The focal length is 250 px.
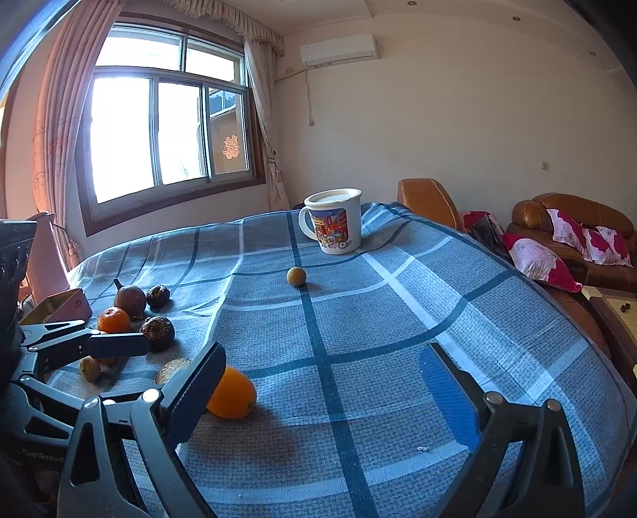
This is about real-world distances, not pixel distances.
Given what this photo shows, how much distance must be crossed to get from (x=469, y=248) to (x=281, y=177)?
8.144 ft

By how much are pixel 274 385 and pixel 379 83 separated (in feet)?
8.71

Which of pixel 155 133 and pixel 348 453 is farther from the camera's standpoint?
pixel 155 133

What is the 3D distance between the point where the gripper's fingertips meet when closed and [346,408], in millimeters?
56

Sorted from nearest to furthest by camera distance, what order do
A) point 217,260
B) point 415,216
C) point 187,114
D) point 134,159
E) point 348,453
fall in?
point 348,453 < point 415,216 < point 217,260 < point 134,159 < point 187,114

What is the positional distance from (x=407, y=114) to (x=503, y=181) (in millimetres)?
1160

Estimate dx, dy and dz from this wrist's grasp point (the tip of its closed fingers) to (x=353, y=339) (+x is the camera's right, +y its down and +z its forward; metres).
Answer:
(0.028, 0.021, 0.081)

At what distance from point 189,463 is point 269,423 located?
6.2 centimetres

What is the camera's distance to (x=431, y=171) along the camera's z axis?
2.05 metres

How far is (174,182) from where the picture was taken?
1430mm

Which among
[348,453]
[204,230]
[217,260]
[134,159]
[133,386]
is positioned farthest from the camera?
[134,159]

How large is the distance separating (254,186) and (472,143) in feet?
7.21

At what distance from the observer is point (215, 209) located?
1807 millimetres

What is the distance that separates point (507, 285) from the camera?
6.75 inches

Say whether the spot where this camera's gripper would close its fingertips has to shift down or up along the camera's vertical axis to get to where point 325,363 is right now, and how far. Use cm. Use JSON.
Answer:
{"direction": "down", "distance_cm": 3.4}

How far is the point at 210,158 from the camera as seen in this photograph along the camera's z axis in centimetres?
170.5

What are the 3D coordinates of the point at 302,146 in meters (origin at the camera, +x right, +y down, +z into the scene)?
(-0.199, -1.376, 2.383)

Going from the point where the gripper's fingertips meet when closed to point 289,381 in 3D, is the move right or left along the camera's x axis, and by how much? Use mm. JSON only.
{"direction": "left", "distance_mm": 25}

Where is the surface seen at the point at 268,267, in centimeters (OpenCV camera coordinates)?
(-8.5, -1.2, 39.1)

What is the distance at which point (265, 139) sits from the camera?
7.107 ft

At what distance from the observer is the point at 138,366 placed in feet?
0.59

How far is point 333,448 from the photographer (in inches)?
4.65

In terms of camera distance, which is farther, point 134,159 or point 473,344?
point 134,159

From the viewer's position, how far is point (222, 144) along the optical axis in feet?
6.23

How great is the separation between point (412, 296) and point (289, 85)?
2862 millimetres

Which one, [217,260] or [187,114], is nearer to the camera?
[217,260]

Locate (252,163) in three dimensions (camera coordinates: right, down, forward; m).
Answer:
(-0.689, -1.113, 2.213)
